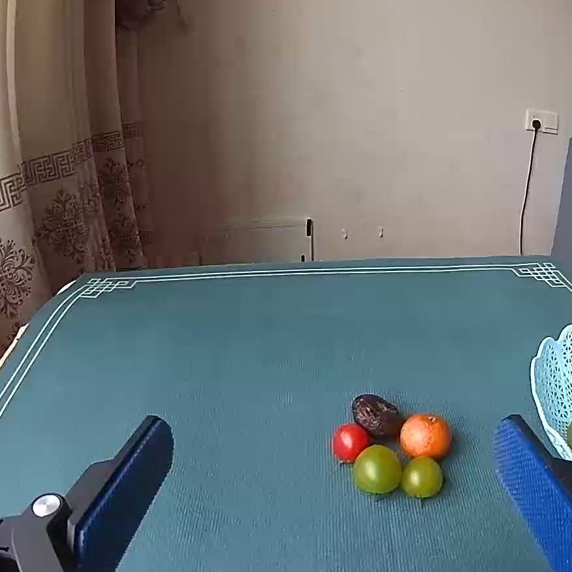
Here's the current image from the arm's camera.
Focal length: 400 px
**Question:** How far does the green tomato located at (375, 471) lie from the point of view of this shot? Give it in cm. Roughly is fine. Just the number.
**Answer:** 26

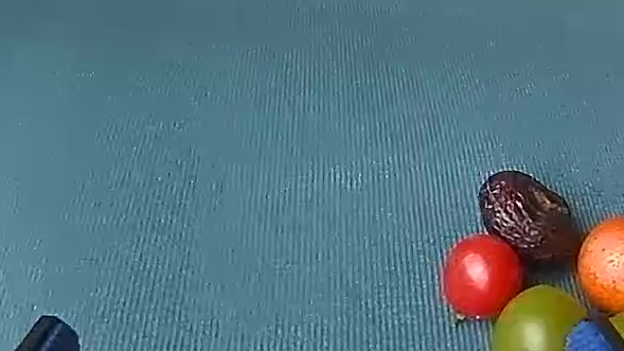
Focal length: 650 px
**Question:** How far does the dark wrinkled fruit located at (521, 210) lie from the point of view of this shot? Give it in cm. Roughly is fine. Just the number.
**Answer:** 23

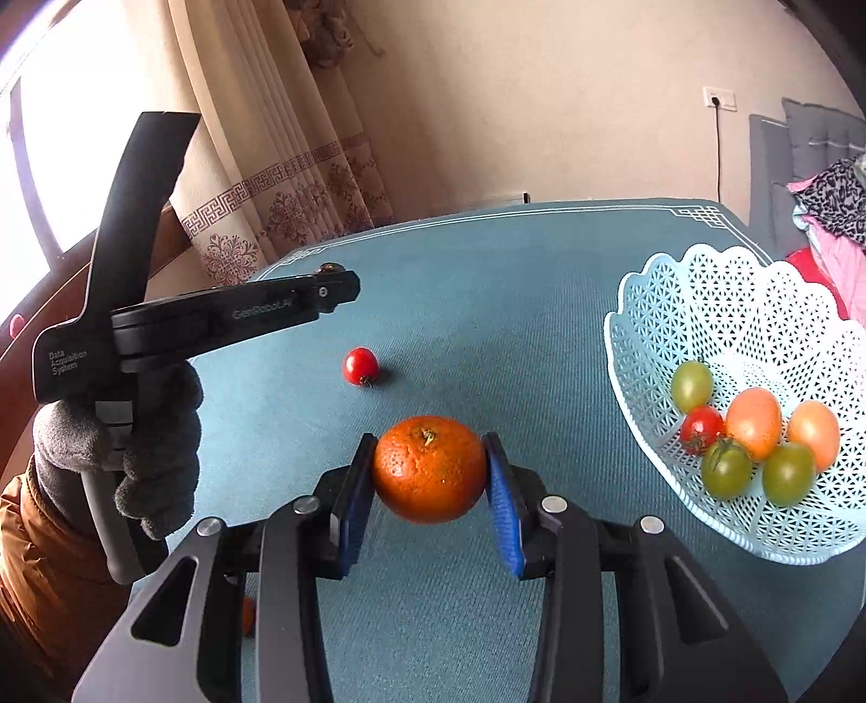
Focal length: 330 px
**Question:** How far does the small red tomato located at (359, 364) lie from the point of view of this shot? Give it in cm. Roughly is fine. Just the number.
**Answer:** 25

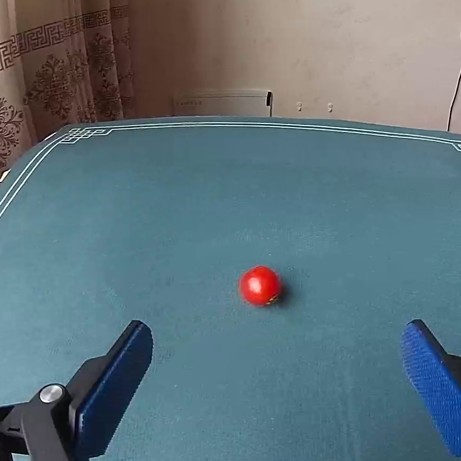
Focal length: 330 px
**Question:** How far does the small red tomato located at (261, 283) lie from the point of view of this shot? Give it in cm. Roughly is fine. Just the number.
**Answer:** 24

